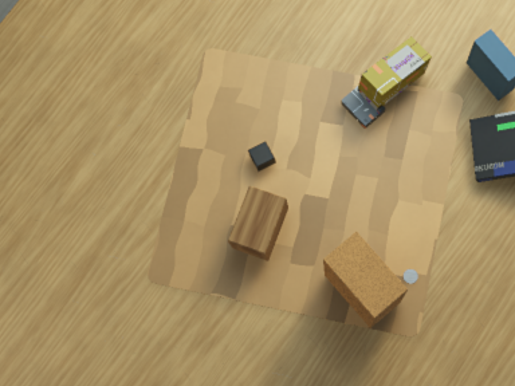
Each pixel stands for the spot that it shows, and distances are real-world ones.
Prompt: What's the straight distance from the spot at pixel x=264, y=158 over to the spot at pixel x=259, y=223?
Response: ~10.2cm.

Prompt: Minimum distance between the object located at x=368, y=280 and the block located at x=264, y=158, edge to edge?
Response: ~16.6cm.

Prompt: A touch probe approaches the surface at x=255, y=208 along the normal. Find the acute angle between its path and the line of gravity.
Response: ~0°.

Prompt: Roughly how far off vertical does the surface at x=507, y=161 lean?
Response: ~70°.

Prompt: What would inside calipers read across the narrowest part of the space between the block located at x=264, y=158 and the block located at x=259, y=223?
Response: ~3.5cm.

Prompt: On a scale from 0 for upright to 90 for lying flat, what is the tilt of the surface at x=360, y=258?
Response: ~90°.

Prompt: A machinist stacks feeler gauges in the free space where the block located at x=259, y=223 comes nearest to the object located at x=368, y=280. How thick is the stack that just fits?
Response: ~7.9cm.

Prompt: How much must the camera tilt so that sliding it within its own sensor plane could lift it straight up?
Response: ~73°.

